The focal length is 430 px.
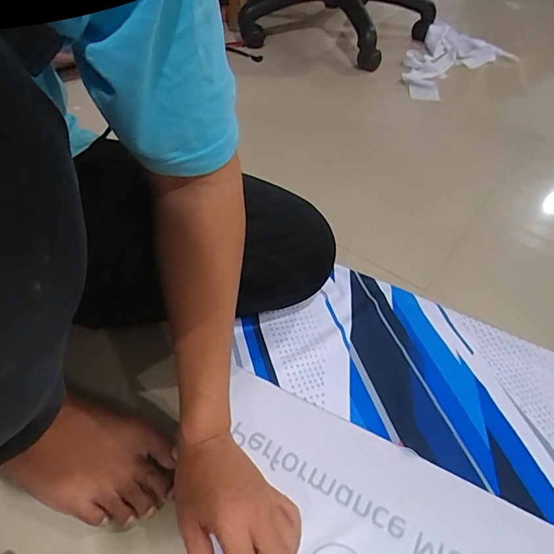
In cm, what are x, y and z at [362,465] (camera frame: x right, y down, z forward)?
(9.3, 20.5, 46.3)

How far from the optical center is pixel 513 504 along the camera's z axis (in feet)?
1.459

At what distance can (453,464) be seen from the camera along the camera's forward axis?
46.6cm

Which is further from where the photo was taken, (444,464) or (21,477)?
(444,464)

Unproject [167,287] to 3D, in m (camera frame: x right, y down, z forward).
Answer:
(-0.102, 0.009, 0.398)

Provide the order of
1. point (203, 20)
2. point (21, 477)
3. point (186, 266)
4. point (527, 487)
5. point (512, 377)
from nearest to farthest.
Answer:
point (203, 20) < point (186, 266) < point (21, 477) < point (527, 487) < point (512, 377)

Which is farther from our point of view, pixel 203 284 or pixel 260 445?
pixel 260 445

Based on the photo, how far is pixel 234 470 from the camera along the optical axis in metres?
0.410

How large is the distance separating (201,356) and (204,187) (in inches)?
6.15

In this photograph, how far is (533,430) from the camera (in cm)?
50.3

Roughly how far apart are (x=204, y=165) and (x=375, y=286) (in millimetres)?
359

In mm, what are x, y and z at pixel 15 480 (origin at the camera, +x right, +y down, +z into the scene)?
(-254, 198, 414)

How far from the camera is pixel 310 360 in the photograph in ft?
1.792

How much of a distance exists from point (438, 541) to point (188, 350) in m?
0.309

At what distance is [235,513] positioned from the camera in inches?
14.61

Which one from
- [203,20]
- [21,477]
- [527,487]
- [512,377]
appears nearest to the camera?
[203,20]

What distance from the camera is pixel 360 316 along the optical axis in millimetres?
602

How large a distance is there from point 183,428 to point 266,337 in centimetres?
18.6

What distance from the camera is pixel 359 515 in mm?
432

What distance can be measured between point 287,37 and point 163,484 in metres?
1.322

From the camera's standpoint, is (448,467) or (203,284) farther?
(448,467)

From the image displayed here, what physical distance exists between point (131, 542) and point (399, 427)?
0.997 feet

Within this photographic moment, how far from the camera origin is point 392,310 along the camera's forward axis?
1.977ft
